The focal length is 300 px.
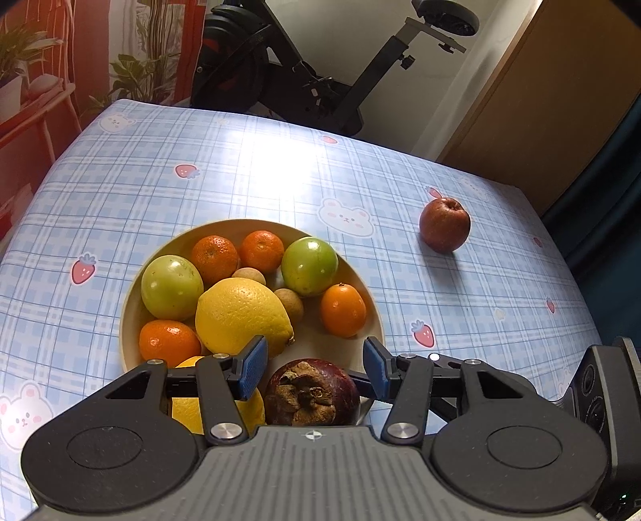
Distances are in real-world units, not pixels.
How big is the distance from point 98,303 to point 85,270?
0.03m

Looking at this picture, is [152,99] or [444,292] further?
[152,99]

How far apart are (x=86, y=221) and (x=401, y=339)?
0.912ft

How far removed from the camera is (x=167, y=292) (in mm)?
164

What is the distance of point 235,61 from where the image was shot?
75.4 cm

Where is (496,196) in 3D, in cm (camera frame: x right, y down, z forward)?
(31.0, -13.2, 45.3)

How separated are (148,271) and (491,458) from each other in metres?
0.19

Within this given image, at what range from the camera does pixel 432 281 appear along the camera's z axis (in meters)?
0.27

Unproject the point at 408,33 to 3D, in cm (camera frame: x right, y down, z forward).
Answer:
(24.1, -64.2, 59.7)

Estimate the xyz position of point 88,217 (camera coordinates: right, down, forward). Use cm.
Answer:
(-19.6, -4.6, 19.7)

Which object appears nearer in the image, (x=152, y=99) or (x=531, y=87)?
(x=531, y=87)

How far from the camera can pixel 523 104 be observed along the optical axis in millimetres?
424

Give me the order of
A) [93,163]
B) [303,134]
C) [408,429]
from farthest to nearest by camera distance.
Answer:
[303,134], [93,163], [408,429]

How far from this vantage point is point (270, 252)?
20.8cm

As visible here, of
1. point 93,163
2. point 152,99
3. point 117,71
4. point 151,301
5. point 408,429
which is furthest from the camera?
point 152,99

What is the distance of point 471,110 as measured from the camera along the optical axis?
0.51 meters

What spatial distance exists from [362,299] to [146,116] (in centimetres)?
33.6

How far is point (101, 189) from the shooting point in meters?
0.22

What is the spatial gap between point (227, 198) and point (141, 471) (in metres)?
0.24

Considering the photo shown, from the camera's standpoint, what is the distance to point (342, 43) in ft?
2.80

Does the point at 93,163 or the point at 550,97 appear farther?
the point at 550,97

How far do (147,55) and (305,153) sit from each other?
60.5 cm

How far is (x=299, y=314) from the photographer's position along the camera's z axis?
0.661 ft
